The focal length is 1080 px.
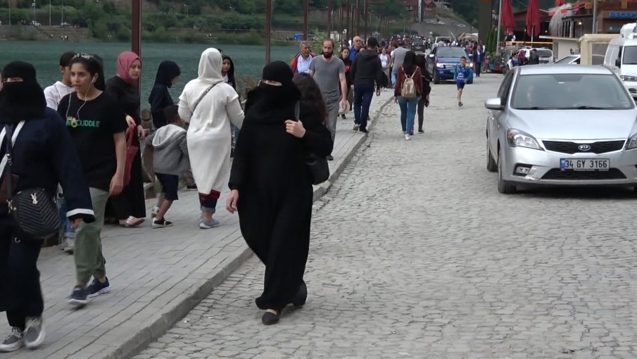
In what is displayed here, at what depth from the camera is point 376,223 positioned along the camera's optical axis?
11287 mm

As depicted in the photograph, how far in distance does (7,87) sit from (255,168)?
1.89 metres

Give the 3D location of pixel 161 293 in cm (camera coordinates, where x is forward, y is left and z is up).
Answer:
(737, 107, -78)

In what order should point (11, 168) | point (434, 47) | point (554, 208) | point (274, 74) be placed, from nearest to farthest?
point (11, 168), point (274, 74), point (554, 208), point (434, 47)

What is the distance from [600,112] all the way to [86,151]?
793 cm

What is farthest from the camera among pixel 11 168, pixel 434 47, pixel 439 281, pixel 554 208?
pixel 434 47

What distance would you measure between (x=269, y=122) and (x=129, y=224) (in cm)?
391

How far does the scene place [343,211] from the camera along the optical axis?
12.2 metres

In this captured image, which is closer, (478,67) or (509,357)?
(509,357)

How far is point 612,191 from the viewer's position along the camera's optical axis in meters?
13.7

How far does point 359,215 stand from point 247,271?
3.33 meters

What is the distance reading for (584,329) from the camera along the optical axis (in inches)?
262

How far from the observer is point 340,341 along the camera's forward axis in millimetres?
6485

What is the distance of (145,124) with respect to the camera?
13.2 m

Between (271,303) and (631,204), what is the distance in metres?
6.75

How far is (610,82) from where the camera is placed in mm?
14130

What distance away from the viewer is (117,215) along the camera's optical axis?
884cm

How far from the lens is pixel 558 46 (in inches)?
3008

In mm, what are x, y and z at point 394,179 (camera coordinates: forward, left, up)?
(15175, -1070, -5)

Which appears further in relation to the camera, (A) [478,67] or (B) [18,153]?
(A) [478,67]

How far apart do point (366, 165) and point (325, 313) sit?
32.6 ft

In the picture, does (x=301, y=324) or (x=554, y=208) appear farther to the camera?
(x=554, y=208)

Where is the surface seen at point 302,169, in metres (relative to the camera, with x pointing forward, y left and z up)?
(7.09, 0.11, 0.07)
